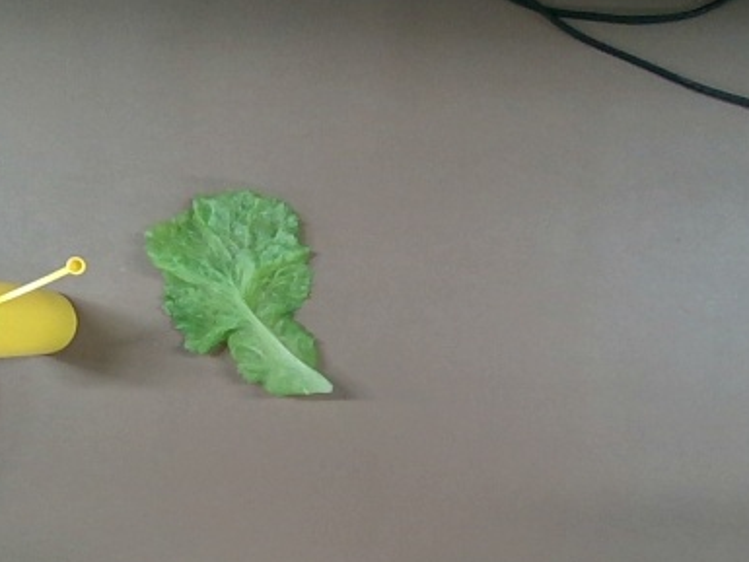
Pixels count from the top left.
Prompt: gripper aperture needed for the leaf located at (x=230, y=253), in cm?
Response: Just about 11 centimetres.

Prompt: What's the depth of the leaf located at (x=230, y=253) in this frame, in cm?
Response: Depth: 54 centimetres.

